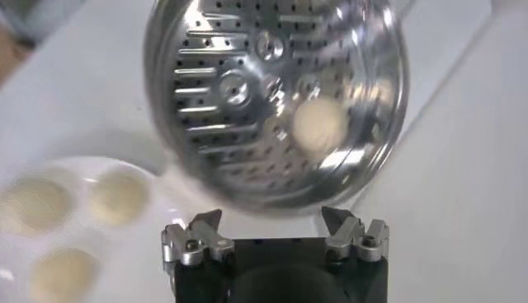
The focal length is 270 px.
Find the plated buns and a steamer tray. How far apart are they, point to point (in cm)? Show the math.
Plated buns: at (118, 198), depth ≈ 43.6 cm
Steamer tray: at (272, 99), depth ≈ 35.0 cm
Gap in the image plane ≈ 28.5 cm
Depth gap = 43.6 - 35.0 = 8.6 cm
Distance = sqrt(gap in the image plane^2 + depth gap^2) = sqrt(28.5^2 + 8.6^2) = 29.8 cm
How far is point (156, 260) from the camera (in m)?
0.461
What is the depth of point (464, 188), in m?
0.617
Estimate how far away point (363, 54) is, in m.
0.367
